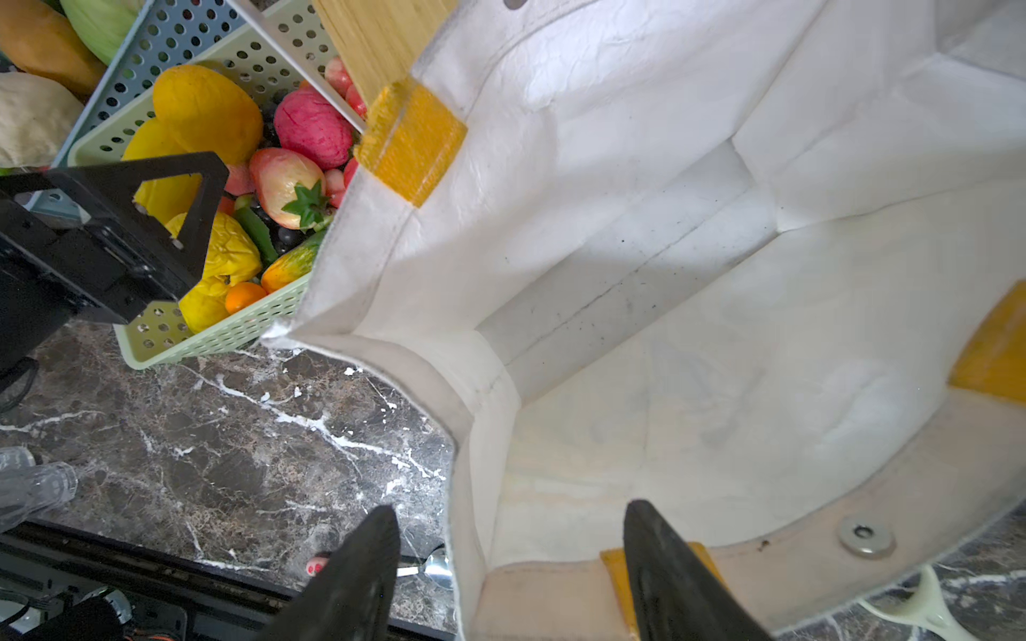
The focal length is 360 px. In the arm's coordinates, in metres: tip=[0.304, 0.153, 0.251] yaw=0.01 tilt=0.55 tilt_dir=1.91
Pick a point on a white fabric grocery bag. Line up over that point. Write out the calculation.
White fabric grocery bag: pixel (682, 292)
Going straight down, the gripper lands at: (559, 390)
Gap right in the picture ≈ 0.107 m
Gap up in the picture ≈ 0.081 m
Picture right, in the arm's axes = (cos(yaw), sin(yaw)) = (cos(0.01), sin(0.01)) = (1.000, 0.010)
Picture up, in the arm's axes = (-sin(yaw), cos(yaw)) = (-0.010, 1.000)
Move = gap right × picture right + gap up × picture up = 0.107 × (1.000, 0.010) + 0.081 × (-0.010, 1.000) = (0.106, 0.082) m
Goal = tip + move = (0.304, 0.153) + (0.106, 0.082) = (0.410, 0.235) m
Length of the move = √(0.106² + 0.082²) = 0.134 m
Already lined up (within 0.02 m)? 0.134 ≥ 0.02, so no
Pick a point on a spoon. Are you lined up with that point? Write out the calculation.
Spoon: pixel (924, 610)
Going straight down, the gripper lands at: (559, 390)
Gap right in the picture ≈ 0.269 m
Gap up in the picture ≈ -0.146 m
Picture right, in the arm's axes = (cos(yaw), sin(yaw)) = (cos(0.01), sin(0.01)) = (1.000, 0.010)
Picture up, in the arm's axes = (-sin(yaw), cos(yaw)) = (-0.010, 1.000)
Move = gap right × picture right + gap up × picture up = 0.269 × (1.000, 0.010) + (-0.146) × (-0.010, 1.000) = (0.270, -0.143) m
Goal = tip + move = (0.304, 0.153) + (0.270, -0.143) = (0.574, 0.010) m
Length of the move = √(0.270² + (-0.143)²) = 0.306 m
Lined up (within 0.02 m)? 0.306 ≥ 0.02, so no
